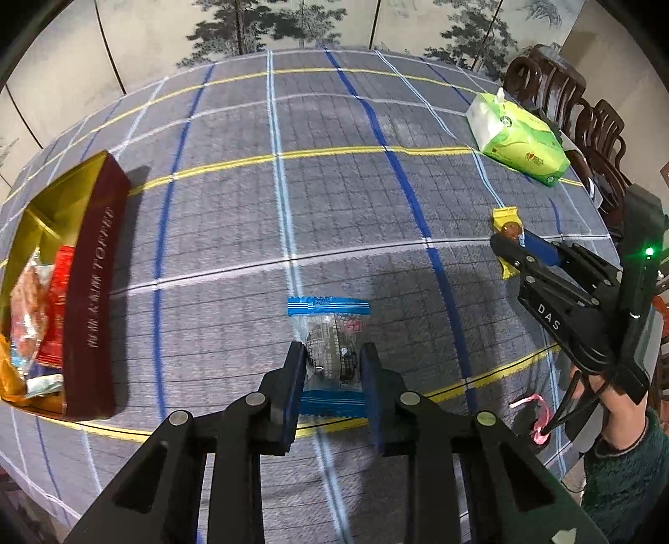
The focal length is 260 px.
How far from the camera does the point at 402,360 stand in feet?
0.510

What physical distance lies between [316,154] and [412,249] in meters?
0.121

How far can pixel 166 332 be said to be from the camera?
0.480 ft

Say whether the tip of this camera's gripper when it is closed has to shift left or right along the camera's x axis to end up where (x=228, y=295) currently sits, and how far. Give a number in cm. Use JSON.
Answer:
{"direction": "left", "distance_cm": 6.9}

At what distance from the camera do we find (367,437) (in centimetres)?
13.7

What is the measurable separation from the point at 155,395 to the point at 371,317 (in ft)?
0.512

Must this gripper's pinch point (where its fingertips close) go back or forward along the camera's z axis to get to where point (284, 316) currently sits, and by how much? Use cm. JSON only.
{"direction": "forward", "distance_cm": 2.9}

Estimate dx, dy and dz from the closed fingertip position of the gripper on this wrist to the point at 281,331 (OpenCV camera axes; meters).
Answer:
(-0.032, -0.006, 0.025)

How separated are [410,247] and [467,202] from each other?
87mm

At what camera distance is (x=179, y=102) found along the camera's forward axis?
24.5 centimetres

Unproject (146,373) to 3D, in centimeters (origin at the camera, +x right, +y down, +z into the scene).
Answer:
(-12.8, 6.1, 13.5)

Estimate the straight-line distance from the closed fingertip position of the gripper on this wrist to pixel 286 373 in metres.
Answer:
0.045

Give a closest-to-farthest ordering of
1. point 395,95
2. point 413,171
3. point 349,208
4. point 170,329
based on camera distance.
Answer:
1. point 170,329
2. point 349,208
3. point 413,171
4. point 395,95

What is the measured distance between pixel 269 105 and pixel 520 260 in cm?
29.6

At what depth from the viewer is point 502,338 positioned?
165 mm

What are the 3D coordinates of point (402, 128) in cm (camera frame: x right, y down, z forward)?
(7.4, -16.7, 23.3)

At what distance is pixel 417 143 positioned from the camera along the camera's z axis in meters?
0.229

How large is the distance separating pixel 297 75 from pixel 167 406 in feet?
1.347

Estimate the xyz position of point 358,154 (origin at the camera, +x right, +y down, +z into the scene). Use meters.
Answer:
(0.023, -0.120, 0.216)

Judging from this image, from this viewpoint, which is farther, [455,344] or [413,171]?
[413,171]

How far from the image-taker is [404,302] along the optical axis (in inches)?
6.66

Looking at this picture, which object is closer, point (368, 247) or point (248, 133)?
point (368, 247)

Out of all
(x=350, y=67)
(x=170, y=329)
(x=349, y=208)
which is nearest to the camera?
(x=170, y=329)

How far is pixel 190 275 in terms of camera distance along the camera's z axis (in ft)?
0.532

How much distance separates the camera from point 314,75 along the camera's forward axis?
0.278 meters

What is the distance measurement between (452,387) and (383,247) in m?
0.110

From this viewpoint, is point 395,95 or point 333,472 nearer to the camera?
point 333,472
